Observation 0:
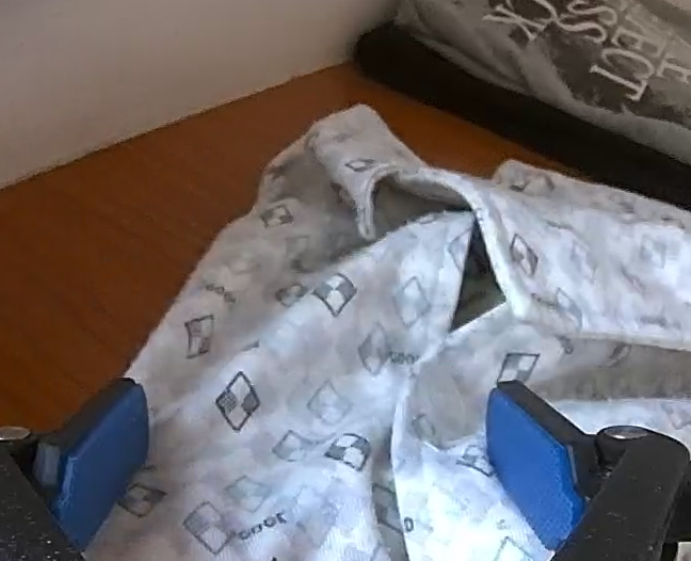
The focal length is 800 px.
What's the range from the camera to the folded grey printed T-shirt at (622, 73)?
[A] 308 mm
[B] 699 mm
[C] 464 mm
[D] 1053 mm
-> [C] 464 mm
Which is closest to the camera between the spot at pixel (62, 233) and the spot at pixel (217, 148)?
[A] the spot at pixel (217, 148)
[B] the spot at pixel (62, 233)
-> [B] the spot at pixel (62, 233)
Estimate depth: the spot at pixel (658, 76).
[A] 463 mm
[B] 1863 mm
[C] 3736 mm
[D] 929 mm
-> [A] 463 mm
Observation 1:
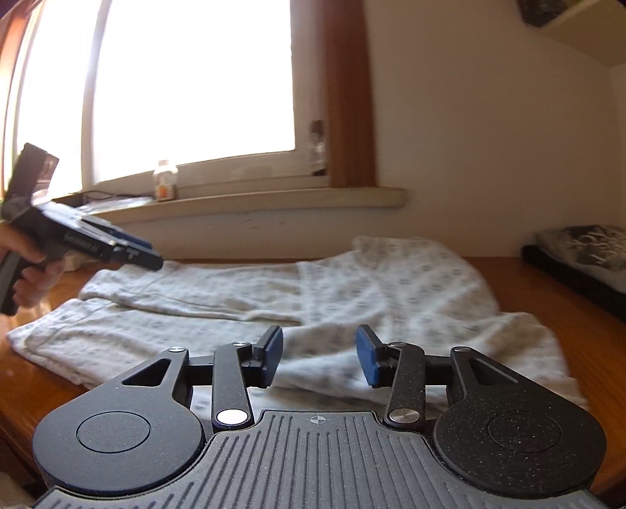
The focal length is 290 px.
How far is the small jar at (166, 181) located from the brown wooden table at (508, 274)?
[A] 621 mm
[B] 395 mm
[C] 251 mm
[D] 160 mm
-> [A] 621 mm
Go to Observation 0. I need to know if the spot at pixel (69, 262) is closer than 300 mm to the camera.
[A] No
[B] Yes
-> [B] Yes
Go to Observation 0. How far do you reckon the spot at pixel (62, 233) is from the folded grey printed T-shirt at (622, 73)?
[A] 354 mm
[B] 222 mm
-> [A] 354 mm
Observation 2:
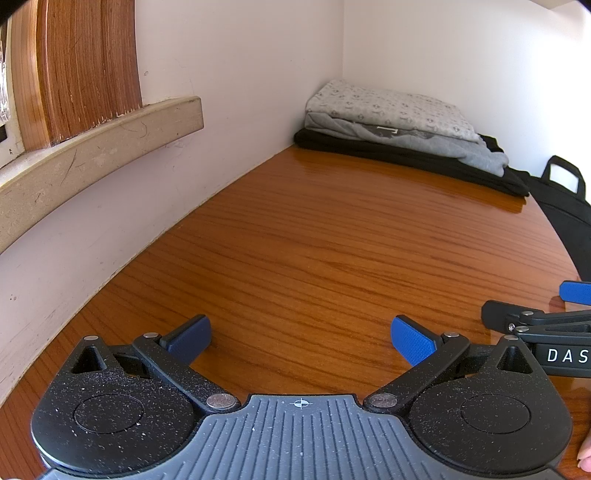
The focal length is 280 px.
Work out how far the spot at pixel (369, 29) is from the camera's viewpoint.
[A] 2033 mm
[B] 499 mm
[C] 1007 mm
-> [B] 499 mm
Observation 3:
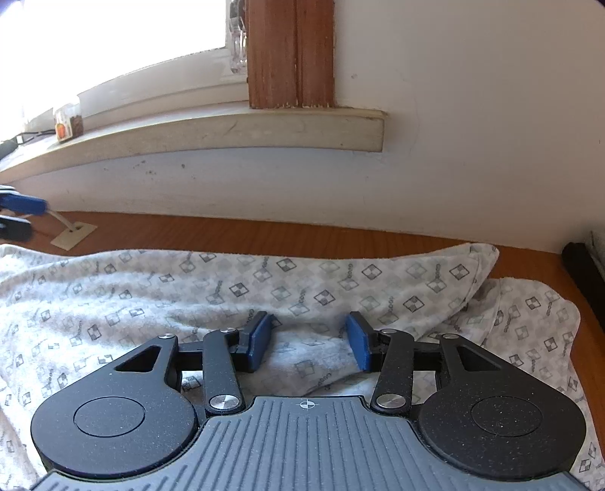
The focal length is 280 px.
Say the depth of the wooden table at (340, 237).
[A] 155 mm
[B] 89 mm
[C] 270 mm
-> [C] 270 mm
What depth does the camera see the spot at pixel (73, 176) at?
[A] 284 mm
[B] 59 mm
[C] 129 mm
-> [A] 284 mm
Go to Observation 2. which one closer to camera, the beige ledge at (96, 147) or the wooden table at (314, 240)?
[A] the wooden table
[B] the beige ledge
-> [B] the beige ledge
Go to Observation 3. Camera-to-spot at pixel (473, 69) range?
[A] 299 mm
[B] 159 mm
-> [B] 159 mm
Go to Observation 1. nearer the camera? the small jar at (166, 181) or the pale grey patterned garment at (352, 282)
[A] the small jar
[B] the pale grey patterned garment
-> [B] the pale grey patterned garment
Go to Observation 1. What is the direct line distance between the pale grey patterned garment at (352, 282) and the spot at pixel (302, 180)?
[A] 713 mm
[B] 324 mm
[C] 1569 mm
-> [B] 324 mm
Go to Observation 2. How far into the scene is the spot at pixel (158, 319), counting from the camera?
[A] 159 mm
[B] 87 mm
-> [A] 159 mm
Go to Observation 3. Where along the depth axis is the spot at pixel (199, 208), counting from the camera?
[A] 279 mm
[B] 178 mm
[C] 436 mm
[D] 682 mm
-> [A] 279 mm
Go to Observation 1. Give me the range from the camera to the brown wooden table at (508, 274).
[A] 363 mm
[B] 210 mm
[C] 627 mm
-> [A] 363 mm
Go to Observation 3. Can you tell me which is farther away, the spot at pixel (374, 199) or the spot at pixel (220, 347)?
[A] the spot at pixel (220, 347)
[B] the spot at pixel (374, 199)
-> [B] the spot at pixel (374, 199)
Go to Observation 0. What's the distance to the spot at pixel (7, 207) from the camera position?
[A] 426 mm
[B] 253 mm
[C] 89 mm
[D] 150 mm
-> [B] 253 mm
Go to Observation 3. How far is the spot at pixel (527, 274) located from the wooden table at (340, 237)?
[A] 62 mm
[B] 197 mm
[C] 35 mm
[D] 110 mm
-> [B] 197 mm
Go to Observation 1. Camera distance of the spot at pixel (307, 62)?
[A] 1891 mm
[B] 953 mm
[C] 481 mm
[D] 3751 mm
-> [C] 481 mm
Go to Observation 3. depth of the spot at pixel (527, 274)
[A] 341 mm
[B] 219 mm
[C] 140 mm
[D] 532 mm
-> [B] 219 mm
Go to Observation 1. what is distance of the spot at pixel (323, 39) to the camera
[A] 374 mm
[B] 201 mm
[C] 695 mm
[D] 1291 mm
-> [A] 374 mm
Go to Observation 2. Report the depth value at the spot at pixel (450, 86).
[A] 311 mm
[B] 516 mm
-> [B] 516 mm
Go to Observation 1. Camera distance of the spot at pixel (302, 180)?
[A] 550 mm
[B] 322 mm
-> [A] 550 mm
